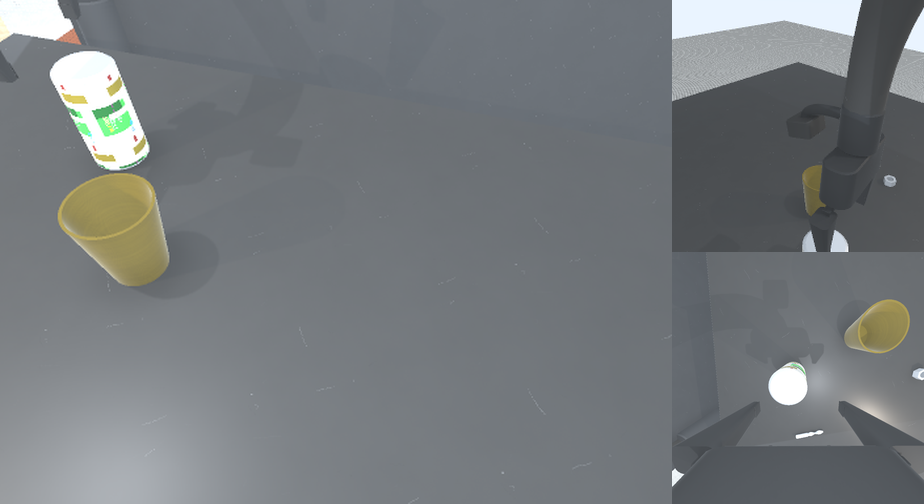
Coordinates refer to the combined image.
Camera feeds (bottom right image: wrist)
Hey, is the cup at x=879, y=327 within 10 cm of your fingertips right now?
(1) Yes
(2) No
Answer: (2)
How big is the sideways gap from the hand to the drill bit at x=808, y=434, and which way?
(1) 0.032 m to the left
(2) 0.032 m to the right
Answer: (2)
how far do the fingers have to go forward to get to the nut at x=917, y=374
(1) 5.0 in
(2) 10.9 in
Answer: (1)
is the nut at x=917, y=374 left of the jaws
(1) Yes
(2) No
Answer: (2)
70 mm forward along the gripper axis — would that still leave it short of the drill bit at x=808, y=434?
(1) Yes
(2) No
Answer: (1)
